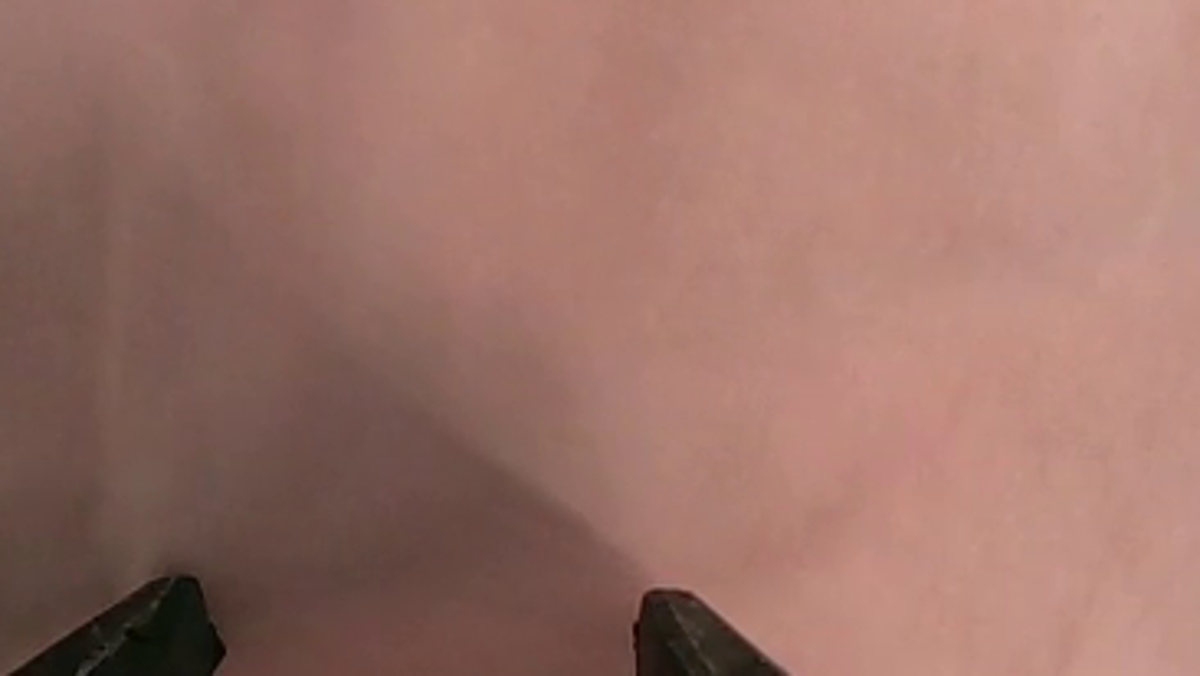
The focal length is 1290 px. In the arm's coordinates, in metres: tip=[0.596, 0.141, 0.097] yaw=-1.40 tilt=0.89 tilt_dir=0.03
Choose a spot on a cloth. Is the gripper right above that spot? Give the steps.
Cloth: at (437, 162)
Going straight down, the gripper lands at: (399, 602)
Error right in the picture ~ 0.003 m
Error up in the picture ~ 0.054 m
Picture right, in the arm's axes = (cos(yaw), sin(yaw)) = (cos(-1.40), sin(-1.40)) = (0.170, -0.985)
Picture up, in the arm's axes = (-sin(yaw), cos(yaw)) = (0.985, 0.170)
Move = error right * picture right + error up * picture up = 0.003 * (0.170, -0.985) + 0.054 * (0.985, 0.170) = (0.054, 0.006) m
New position = tip + move = (0.596, 0.141) + (0.054, 0.006) = (0.650, 0.147) m
Length of the move = sqrt(0.054**2 + 0.006**2) = 0.054 m
Lined up (within 0.02 m)? 0.054 >= 0.02, so no
